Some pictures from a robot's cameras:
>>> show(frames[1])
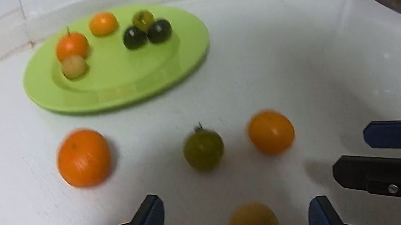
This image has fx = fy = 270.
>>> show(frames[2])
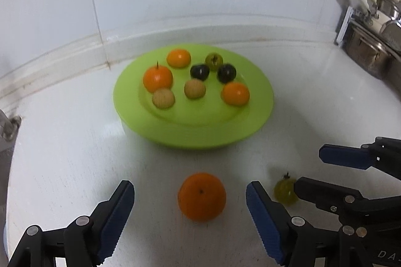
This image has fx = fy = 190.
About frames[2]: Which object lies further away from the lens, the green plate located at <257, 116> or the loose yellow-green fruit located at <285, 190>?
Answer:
The green plate.
